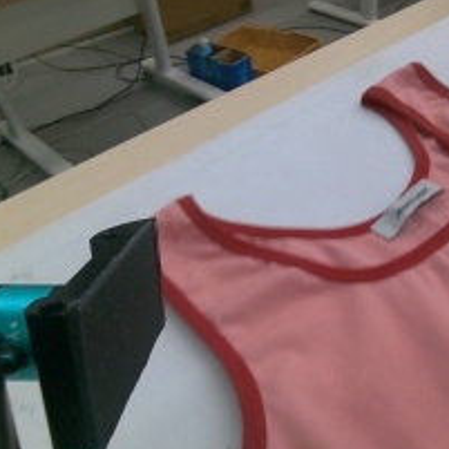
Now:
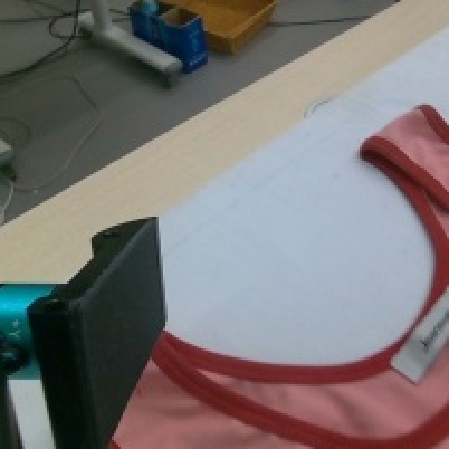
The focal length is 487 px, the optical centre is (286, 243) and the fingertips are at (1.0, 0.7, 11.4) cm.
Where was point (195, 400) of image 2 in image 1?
[217, 246]
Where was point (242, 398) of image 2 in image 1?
[252, 244]
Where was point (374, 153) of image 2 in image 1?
[372, 99]
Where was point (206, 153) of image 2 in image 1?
[238, 113]
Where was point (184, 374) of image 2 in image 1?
[210, 227]
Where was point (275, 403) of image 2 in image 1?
[277, 247]
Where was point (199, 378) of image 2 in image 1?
[222, 231]
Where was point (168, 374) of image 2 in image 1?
[198, 226]
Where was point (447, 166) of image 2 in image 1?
[433, 107]
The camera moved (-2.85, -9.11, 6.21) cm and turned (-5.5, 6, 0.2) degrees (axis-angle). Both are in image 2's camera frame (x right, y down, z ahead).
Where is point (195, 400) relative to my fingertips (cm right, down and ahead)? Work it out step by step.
In image 1: (217, 246)
Lens distortion: small
With the camera's turn undone = (217, 246) rotated by (5.5, -6, -0.2) degrees = (163, 199)
Disparity in y = 199 - 400 = -201 px
Pixels from centre = 199 - 243 = -44 px
Depth = (focal length * move down - pixels from centre * move ahead) / disparity = (487 * (-9.11) - (-44) * 6.21) / (-201) = (-4436.57 - (-273.24)) / (-201) = -4163.33 / (-201) = 20.7 cm
Right of the camera = (x - centre x) * depth / focal length = (195 - 286) * 20.7 / 487 = -3.9 cm
Down from the camera = (y - centre y) * depth / focal length = (400 - 243) * 20.7 / 487 = 6.7 cm
From the fingertips = (right, down, depth) - fingertips = (-3.9, 6.7, 20.7) - (1.0, 0.7, 11.4) = (-4.9, 6.0, 9.3) cm
Between the fingers? no
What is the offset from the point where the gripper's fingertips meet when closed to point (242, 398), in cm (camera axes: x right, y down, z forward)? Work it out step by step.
In image 1: (252, 244)
Lens distortion: small
With the camera's turn undone = (252, 244) rotated by (5.5, -6, -0.2) degrees = (200, 197)
Disparity in y = 197 - 398 = -201 px
Pixels from centre = 197 - 243 = -46 px
Depth = (focal length * move down - pixels from centre * move ahead) / disparity = (487 * (-9.11) - (-46) * 6.21) / (-201) = (-4436.57 - (-285.66)) / (-201) = -4150.91 / (-201) = 20.7 cm
Right of the camera = (x - centre x) * depth / focal length = (242 - 286) * 20.7 / 487 = -1.9 cm
Down from the camera = (y - centre y) * depth / focal length = (398 - 243) * 20.7 / 487 = 6.6 cm
From the fingertips = (right, down, depth) - fingertips = (-1.9, 6.6, 20.7) - (1.0, 0.7, 11.4) = (-2.9, 5.9, 9.3) cm
Between the fingers? no
